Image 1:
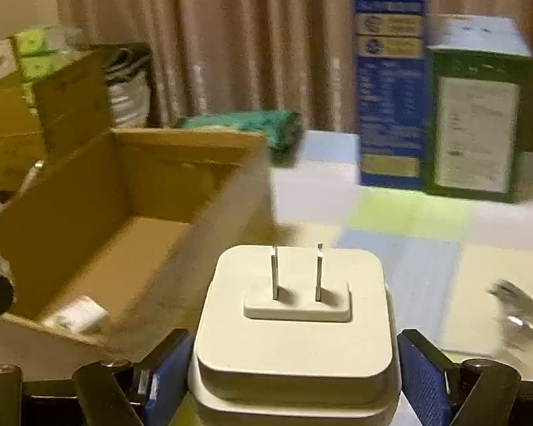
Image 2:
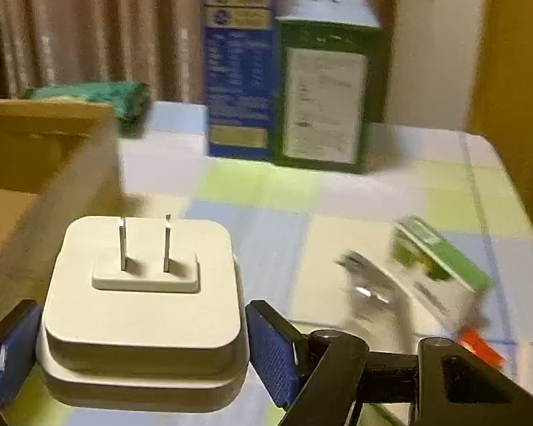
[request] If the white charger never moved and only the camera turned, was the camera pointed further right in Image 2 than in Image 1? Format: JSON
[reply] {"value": "yes"}
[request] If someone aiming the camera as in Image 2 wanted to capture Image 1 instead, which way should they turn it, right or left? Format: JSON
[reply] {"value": "left"}
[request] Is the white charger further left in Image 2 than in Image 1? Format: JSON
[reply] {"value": "yes"}
